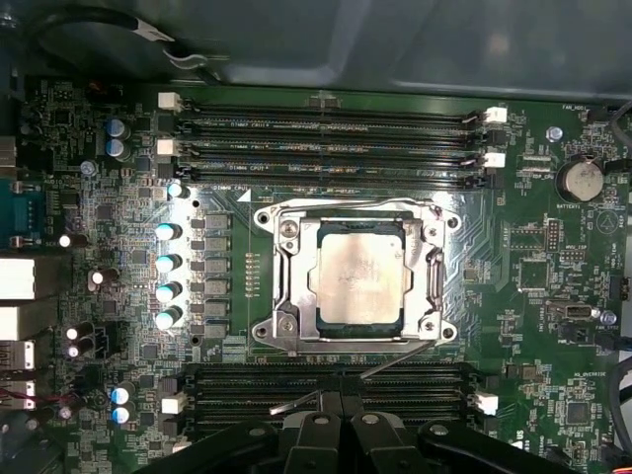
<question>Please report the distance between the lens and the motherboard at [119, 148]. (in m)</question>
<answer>Seen from the camera, the motherboard at [119, 148] lies at a depth of 0.177 m.</answer>
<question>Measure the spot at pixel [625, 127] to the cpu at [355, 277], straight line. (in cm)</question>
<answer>The straight-line distance between the spot at pixel [625, 127] and the cpu at [355, 277] is 16.4 cm.</answer>
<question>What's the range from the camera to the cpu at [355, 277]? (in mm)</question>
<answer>In this image, the depth of the cpu at [355, 277] is roughly 188 mm.</answer>
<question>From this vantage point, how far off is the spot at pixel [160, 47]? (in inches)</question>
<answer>Measured from the camera, the spot at pixel [160, 47] is 6.1 in away.</answer>
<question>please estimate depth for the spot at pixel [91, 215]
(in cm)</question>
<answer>The camera is separated from the spot at pixel [91, 215] by 18.6 cm.</answer>
